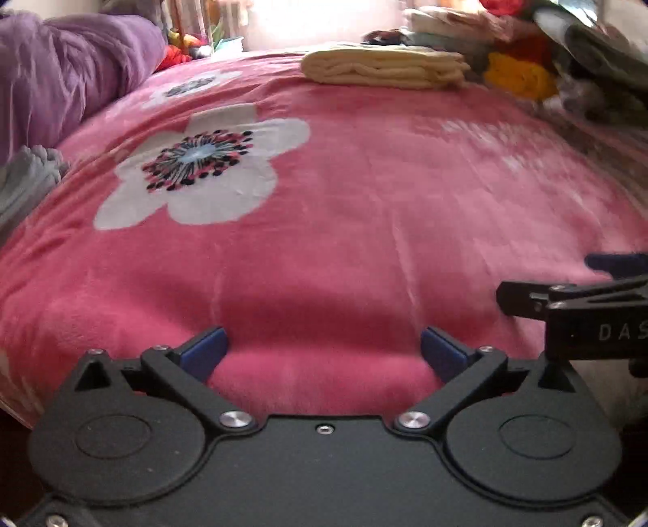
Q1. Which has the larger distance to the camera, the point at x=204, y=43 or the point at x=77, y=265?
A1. the point at x=204, y=43

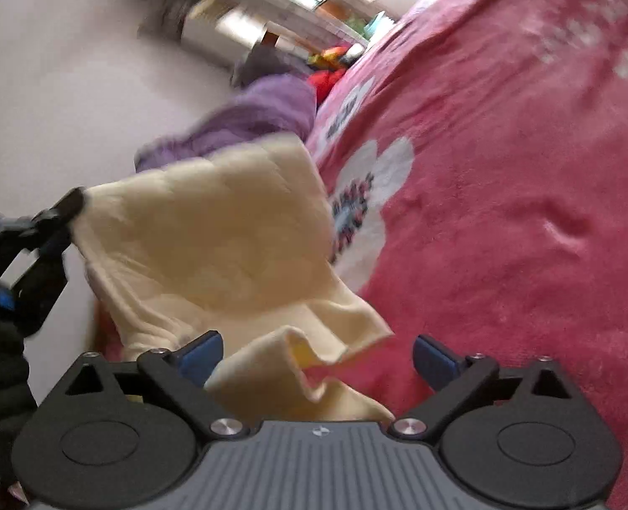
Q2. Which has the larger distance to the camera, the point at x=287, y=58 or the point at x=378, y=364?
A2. the point at x=287, y=58

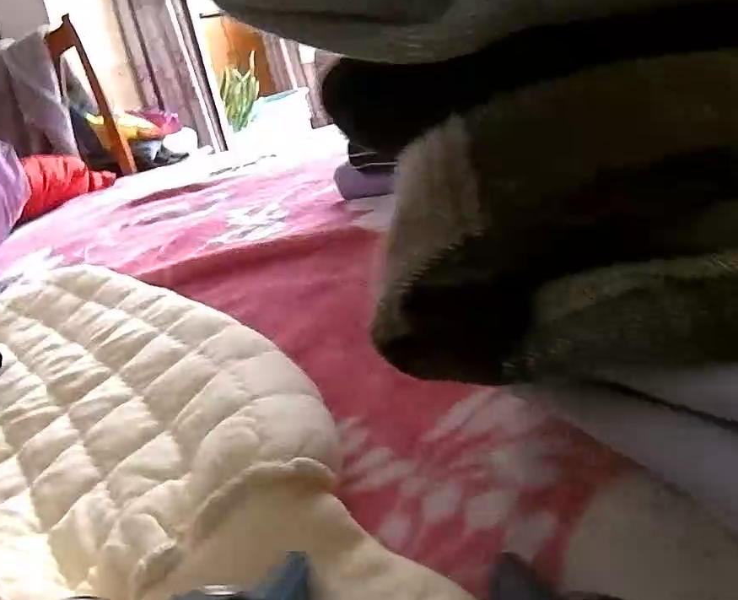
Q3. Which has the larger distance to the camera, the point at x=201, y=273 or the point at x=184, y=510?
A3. the point at x=201, y=273

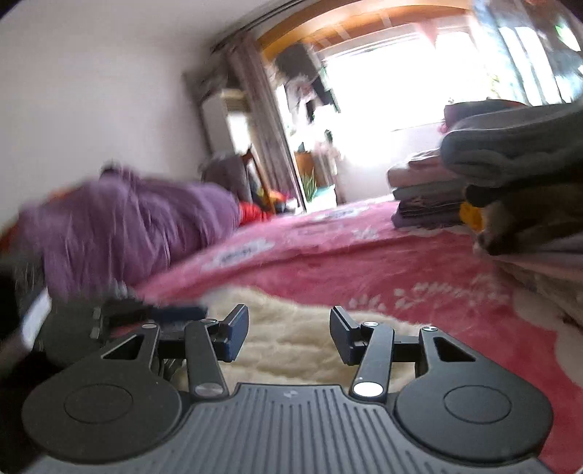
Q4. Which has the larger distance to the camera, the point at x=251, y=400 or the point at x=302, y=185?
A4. the point at x=302, y=185

